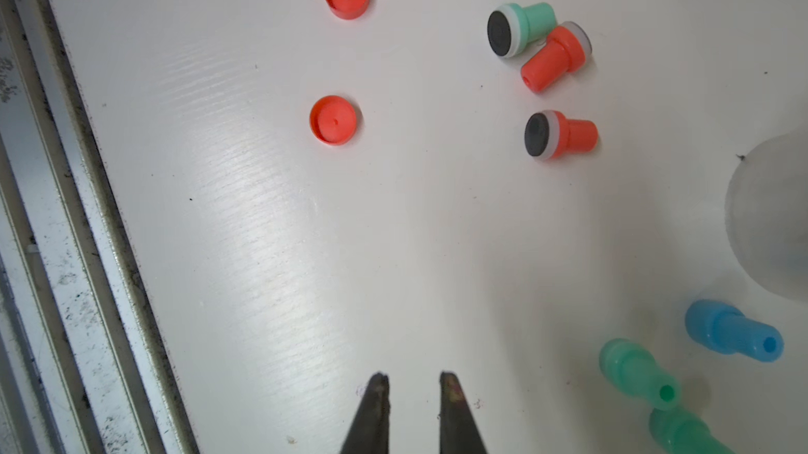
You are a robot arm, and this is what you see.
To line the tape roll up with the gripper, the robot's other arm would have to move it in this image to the left.
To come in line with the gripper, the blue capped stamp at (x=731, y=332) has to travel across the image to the left.
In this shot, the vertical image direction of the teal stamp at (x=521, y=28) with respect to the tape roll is up.
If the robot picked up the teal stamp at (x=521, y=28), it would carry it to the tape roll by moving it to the right in the frame.
